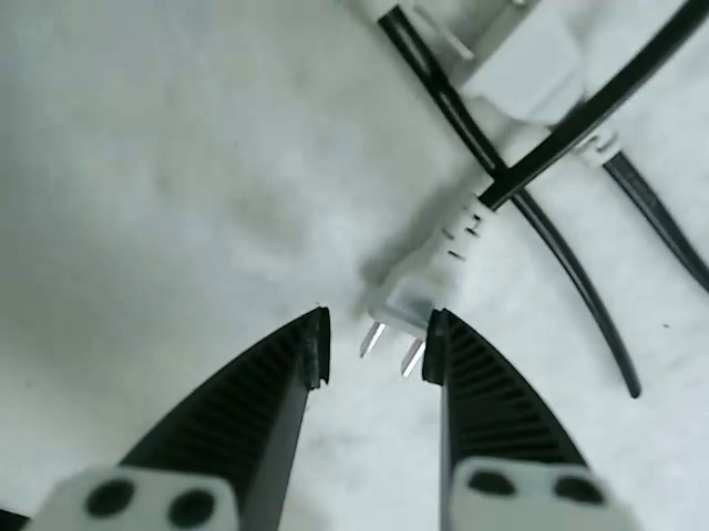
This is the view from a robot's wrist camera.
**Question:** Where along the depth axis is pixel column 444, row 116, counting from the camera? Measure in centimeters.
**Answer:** That's 11.2 centimeters.

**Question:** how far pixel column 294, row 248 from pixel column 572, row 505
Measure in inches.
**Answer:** ~3.4 inches

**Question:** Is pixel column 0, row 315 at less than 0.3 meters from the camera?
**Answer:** Yes

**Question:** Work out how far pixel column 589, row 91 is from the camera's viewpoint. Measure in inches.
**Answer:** Looks like 4.3 inches.

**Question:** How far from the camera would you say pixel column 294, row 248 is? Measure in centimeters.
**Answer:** Estimated at 13.1 centimeters.

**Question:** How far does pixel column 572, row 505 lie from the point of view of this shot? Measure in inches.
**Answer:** Roughly 2.8 inches from the viewpoint.

